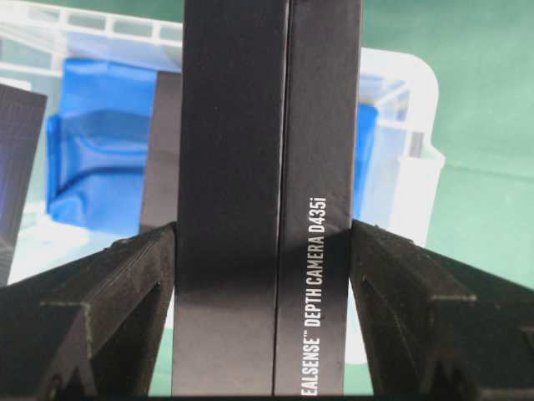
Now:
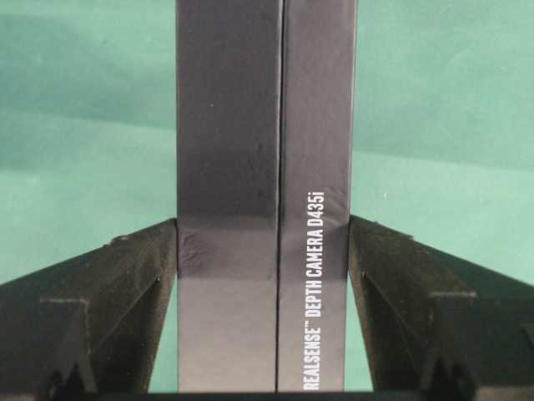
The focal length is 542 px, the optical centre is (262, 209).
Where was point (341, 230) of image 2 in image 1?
moved
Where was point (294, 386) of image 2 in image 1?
out of view
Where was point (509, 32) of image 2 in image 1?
hidden
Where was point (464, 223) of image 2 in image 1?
out of view
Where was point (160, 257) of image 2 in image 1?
on the gripper
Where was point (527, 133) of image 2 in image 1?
hidden
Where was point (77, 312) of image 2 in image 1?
on the gripper
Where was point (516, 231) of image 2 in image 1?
out of view
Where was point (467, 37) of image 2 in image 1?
hidden
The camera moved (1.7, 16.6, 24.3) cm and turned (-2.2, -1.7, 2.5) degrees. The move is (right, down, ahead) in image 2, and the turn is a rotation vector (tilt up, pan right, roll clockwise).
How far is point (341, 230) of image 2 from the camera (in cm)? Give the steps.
Same point in image 1: it moved, so can't triangulate
Depth: about 15.6 cm
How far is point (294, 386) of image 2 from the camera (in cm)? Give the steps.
Same point in image 1: out of view, so can't triangulate
Depth: about 16.8 cm
